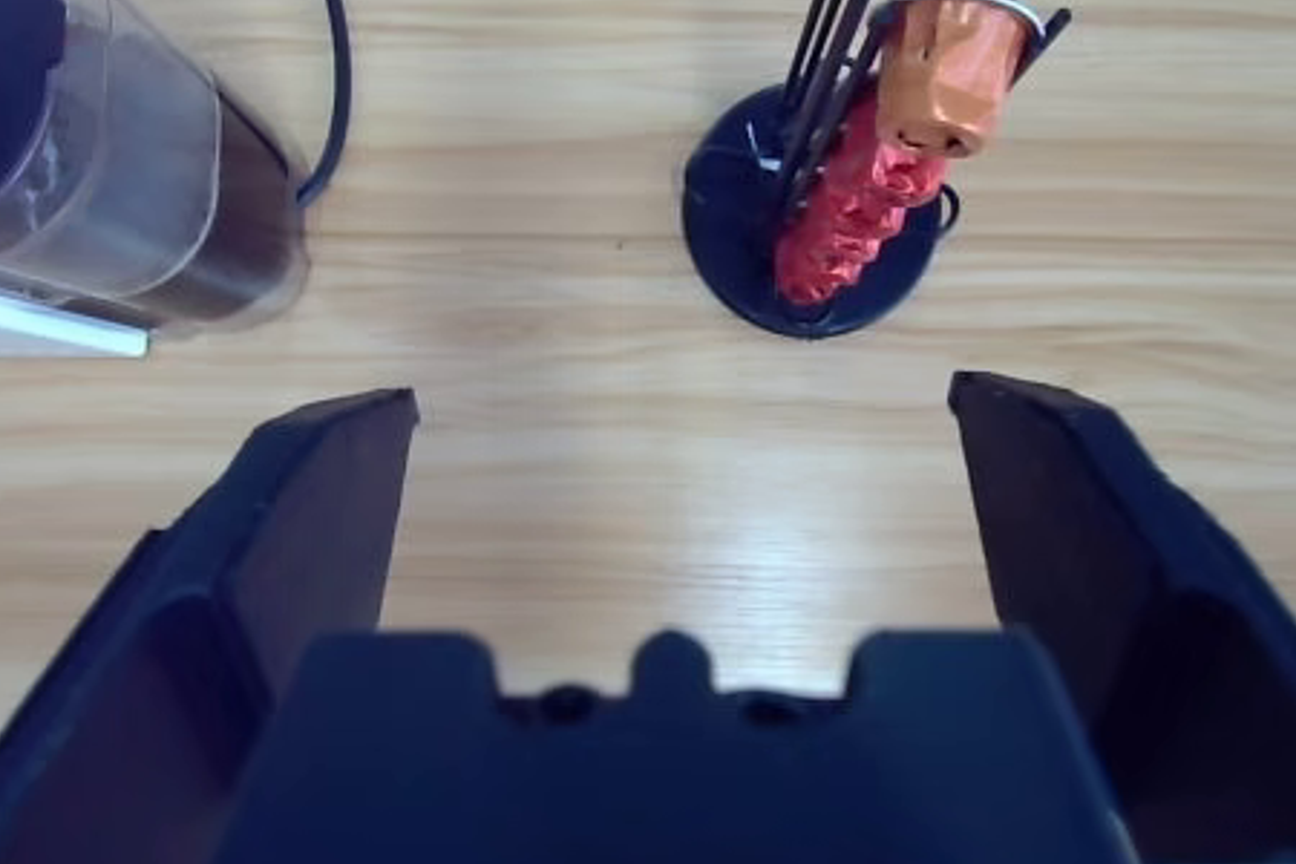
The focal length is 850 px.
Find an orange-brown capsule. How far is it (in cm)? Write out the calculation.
Location: (954, 47)
Edge pixels: (886, 50), (1006, 90)
Size in pixels = √((1006 − 886)² + (90 − 50)²) = 126 px
Actual size ≈ 2.6 cm
Depth = focal length × actual size / size in pixels = 850 × 2.6 / 126 = 17.5 cm
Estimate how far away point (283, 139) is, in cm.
36.8
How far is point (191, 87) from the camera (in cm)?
27.0
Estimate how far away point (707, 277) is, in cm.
36.5
